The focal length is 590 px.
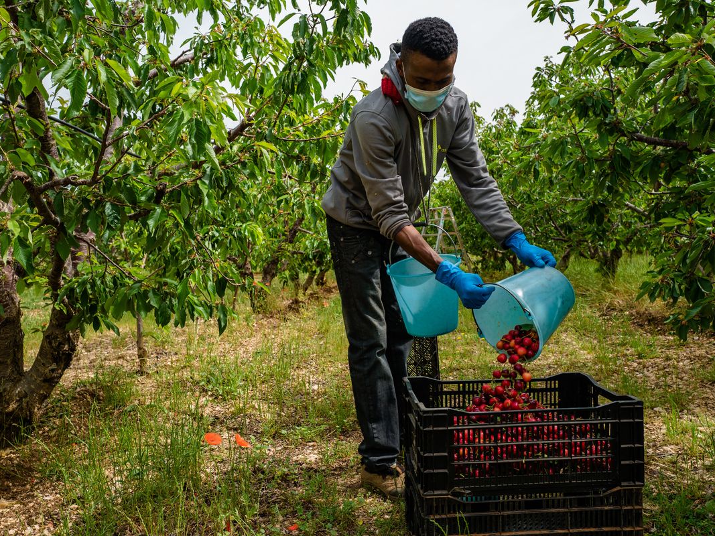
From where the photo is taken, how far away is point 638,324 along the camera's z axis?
6.03 metres

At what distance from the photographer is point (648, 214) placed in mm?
3989

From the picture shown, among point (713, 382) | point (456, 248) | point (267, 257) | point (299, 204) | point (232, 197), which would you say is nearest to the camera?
point (456, 248)

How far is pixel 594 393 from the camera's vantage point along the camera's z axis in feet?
6.92

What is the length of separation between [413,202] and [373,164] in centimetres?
36

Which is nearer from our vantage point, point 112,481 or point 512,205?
point 112,481

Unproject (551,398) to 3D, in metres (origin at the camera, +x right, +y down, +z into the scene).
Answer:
(0.77, 0.52, 2.36)

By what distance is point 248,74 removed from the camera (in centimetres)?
369

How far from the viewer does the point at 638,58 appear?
2668 millimetres

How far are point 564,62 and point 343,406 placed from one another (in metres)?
2.19

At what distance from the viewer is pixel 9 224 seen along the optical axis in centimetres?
200

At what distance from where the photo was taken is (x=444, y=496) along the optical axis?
1685 millimetres

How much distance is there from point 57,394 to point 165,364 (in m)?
1.24

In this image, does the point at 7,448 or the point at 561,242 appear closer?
the point at 7,448

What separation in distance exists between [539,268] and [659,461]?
4.18 ft

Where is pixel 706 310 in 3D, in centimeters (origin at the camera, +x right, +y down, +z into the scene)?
(175, 21, 297)

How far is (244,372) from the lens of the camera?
14.1ft

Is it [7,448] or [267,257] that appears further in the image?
[267,257]

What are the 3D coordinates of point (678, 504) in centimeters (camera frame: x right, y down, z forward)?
(115, 85, 213)

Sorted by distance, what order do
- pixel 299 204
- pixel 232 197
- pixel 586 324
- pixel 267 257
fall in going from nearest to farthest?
pixel 232 197 → pixel 299 204 → pixel 586 324 → pixel 267 257

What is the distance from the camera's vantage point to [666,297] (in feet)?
11.1

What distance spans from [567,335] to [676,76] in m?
3.88

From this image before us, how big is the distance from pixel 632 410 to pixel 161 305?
1793mm
